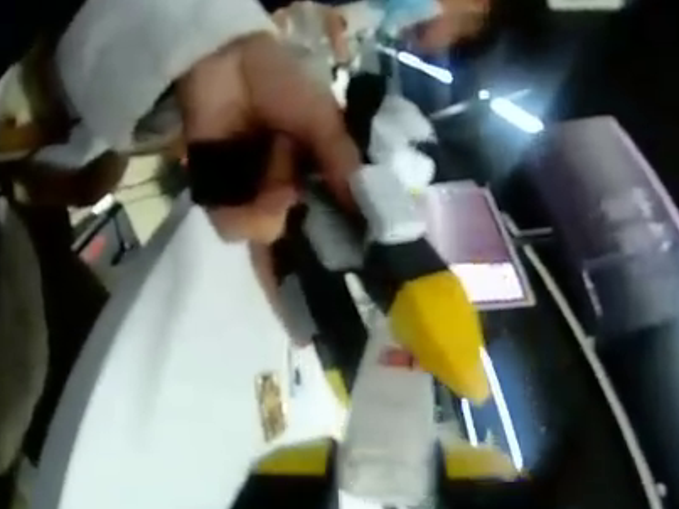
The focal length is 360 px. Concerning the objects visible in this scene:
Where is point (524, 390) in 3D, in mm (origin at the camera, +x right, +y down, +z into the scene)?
(2447, 1797, 3989)

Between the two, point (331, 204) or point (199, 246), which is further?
point (199, 246)

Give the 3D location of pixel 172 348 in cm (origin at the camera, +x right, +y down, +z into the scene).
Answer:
(-9.8, 5.1, 18.3)

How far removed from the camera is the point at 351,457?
3.53 inches

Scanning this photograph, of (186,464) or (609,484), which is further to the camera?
(609,484)

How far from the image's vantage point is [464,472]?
0.08m

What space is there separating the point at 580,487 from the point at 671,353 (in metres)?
2.00

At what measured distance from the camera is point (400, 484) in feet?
0.28

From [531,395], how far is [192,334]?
4.74m

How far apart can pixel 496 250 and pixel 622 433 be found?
2851mm

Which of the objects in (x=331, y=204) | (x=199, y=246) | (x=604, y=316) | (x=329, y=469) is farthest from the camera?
(x=604, y=316)

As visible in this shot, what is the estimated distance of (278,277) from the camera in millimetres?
192

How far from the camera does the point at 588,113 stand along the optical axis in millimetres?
2178

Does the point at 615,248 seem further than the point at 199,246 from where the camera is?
Yes

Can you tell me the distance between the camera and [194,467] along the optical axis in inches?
6.47

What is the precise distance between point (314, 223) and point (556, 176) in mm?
818

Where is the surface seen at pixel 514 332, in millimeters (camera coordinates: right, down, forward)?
(2417, 1067, 4379)

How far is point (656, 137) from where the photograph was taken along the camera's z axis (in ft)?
5.04

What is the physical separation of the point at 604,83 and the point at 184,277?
300.8 centimetres

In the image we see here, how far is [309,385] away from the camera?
17.99 inches

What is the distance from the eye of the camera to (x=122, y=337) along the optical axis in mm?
141

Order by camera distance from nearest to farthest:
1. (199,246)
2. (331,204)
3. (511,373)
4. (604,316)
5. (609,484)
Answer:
(331,204) < (199,246) < (604,316) < (609,484) < (511,373)
